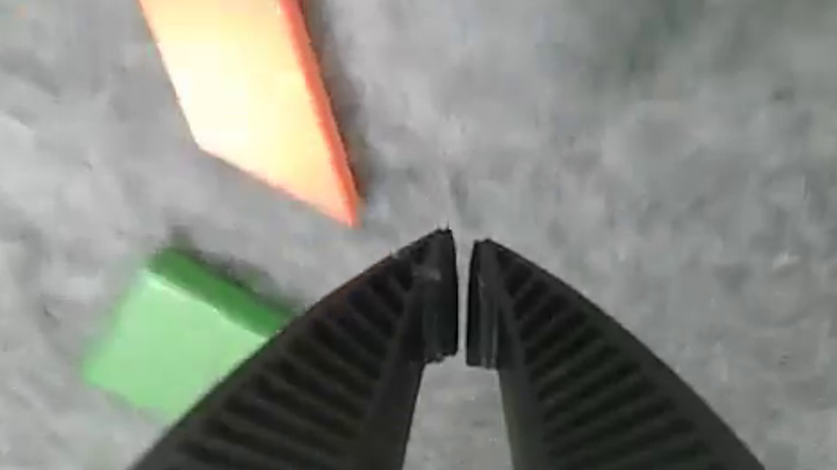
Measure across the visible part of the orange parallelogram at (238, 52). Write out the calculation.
Real size: about 2.7 cm
Edges: (170, 80), (304, 27)
Size in pixels = sqrt((304 - 170)^2 + (80 - 27)^2) = 144 px
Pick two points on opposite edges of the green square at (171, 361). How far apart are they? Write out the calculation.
Real size: about 3.3 cm
Edges: (143, 408), (224, 278)
Size in pixels = sqrt((224 - 143)^2 + (408 - 278)^2) = 153 px
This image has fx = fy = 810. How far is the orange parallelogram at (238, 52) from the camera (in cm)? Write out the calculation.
Depth = focal length * real size / size in pixels = 810 * 2.7 / 144 = 15.2 cm
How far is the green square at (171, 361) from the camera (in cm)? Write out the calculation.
Depth = focal length * real size / size in pixels = 810 * 3.3 / 153 = 17.5 cm
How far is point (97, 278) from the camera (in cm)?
17.5
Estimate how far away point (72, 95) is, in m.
0.16
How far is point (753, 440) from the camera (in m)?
0.19
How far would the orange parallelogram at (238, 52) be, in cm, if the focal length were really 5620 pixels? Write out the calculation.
Depth = focal length * real size / size in pixels = 5620 * 2.7 / 144 = 105.4 cm
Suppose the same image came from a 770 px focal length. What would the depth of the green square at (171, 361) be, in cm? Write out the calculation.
Depth = focal length * real size / size in pixels = 770 * 3.3 / 153 = 16.6 cm
